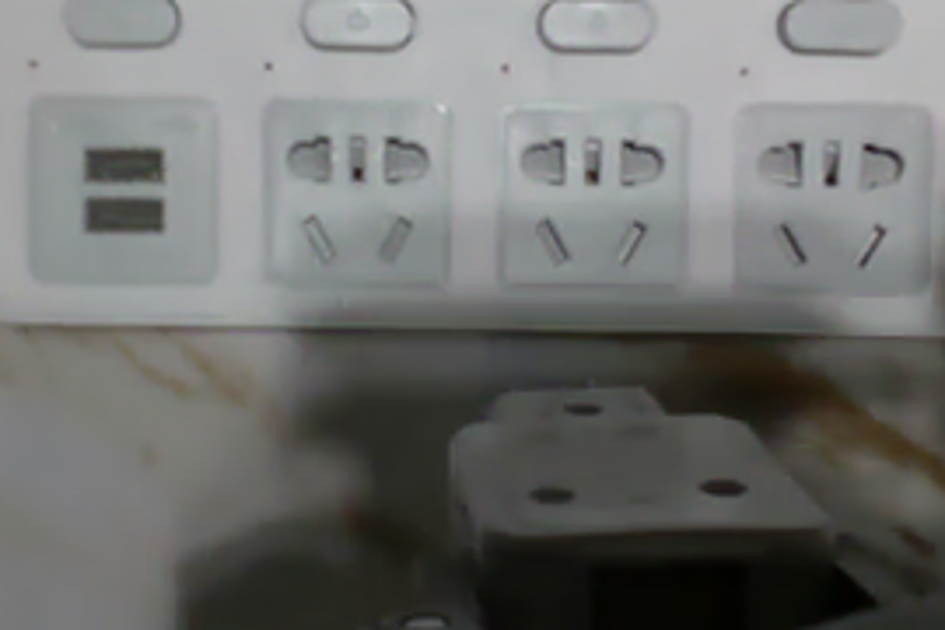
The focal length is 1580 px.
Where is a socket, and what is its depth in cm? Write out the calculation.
Pixel: (838, 159)
Edge pixels: (736, 201), (929, 201)
Span in pixels = 929 − 736 = 193 px
Physical span ≈ 3.3 cm
Distance = focal length × physical span / span in pixels = 1580 × 3.3 / 193 = 27.0 cm
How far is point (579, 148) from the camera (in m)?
0.276
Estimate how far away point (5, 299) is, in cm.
27.9
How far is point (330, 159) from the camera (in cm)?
27.7
